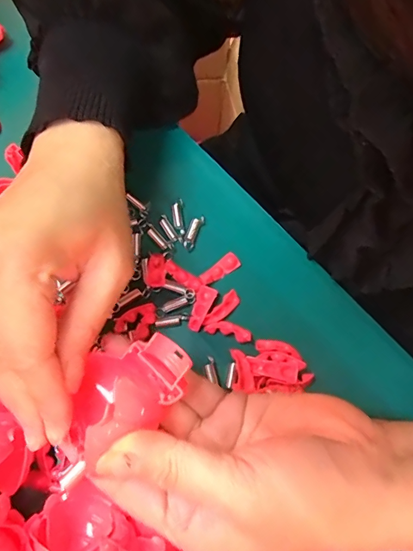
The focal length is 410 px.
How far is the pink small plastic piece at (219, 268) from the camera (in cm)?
27.6
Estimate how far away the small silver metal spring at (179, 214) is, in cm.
28.5
